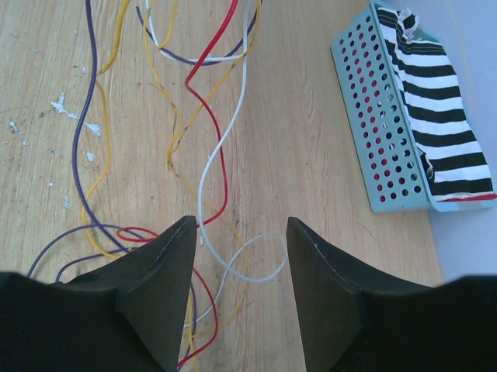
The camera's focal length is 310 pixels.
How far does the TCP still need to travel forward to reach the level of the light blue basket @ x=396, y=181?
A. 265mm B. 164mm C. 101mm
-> B. 164mm
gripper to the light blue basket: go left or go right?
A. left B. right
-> B. right
